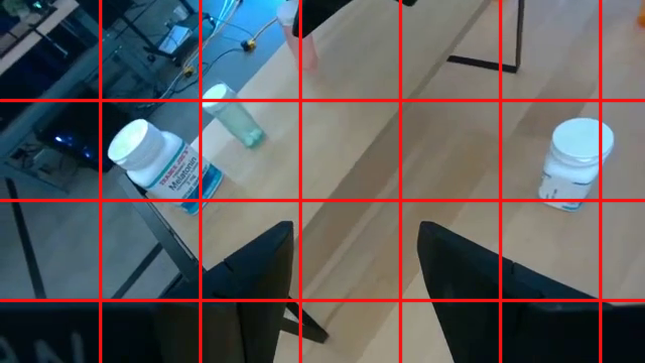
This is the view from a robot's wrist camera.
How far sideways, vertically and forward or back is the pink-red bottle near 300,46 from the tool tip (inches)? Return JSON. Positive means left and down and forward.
{"left_in": 1.4, "down_in": -2.9, "forward_in": 9.4}
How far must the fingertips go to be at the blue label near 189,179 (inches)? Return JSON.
{"estimate_in": 8.4}
